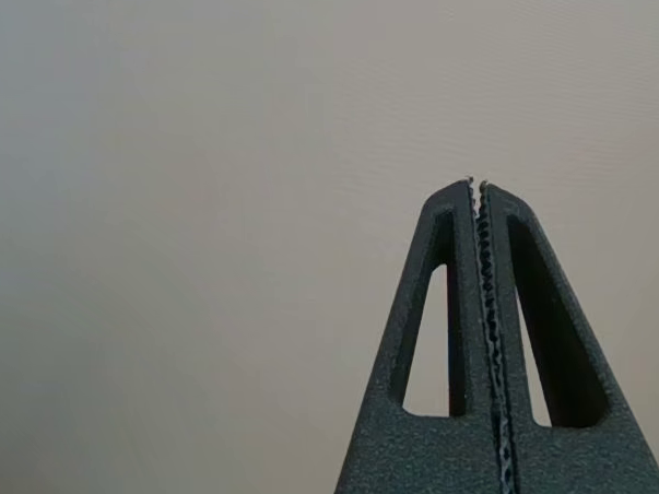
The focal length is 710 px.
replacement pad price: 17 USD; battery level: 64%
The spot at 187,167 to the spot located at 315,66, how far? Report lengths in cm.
12.9 cm

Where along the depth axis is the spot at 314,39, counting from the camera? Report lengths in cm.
47.9 cm

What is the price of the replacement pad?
17 USD

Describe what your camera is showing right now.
My dark gripper fingers are closed together in front of a plain, blurry, pale beige-grey surface.

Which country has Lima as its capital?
Peru

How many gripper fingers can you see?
I can see two gripper fingers.

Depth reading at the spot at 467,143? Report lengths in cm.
52.1 cm

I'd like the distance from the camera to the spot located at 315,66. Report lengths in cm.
49.0 cm

